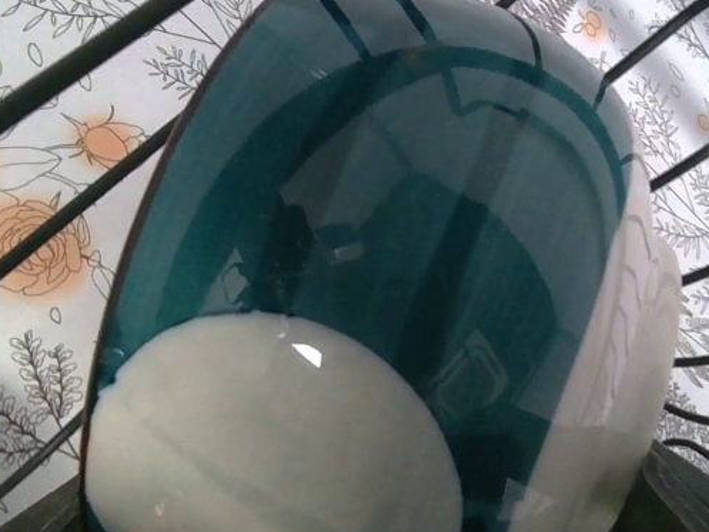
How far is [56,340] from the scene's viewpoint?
16.7 cm

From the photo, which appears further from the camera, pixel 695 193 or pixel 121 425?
pixel 695 193

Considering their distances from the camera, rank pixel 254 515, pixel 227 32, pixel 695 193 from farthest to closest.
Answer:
pixel 695 193 > pixel 227 32 > pixel 254 515

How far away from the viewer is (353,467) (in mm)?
68

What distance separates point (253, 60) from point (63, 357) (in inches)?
4.93

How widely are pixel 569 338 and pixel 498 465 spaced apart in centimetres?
1.7

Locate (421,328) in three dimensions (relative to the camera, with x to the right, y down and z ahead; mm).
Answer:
(7, 7, 68)

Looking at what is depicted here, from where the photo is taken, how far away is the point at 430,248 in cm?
6.9

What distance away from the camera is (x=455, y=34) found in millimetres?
80

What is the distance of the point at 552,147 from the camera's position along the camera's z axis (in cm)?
7.7

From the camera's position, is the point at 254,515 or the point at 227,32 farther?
the point at 227,32

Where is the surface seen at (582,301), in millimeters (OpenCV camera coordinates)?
(28, 4, 75)

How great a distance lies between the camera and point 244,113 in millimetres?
72

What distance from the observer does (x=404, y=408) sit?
6.8 centimetres

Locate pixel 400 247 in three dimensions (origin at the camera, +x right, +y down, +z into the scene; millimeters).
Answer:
(5, -2, 69)

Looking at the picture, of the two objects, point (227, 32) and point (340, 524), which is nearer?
point (340, 524)

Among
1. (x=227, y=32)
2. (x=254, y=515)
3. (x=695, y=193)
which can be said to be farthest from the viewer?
(x=695, y=193)

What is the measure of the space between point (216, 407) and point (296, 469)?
0.01 m

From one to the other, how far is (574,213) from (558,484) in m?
0.03

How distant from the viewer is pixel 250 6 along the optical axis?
21.4cm

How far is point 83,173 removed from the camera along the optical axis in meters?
0.18

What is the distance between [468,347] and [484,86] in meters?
0.03

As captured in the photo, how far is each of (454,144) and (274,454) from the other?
0.04 meters
